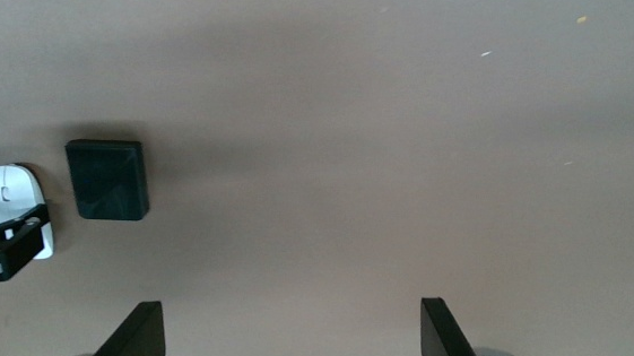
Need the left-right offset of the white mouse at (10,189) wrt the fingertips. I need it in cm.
30.3 centimetres to the left.

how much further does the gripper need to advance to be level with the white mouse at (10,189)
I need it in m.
0.280 metres forward.

